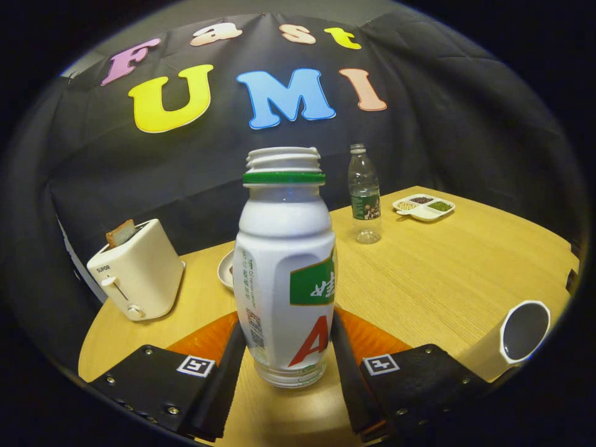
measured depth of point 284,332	3.5 inches
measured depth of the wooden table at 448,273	9.6 inches
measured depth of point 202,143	21.5 inches
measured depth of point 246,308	3.7 inches
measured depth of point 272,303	3.3 inches
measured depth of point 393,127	29.5 inches
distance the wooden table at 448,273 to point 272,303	12.0 inches
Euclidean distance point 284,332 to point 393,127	38.9 inches
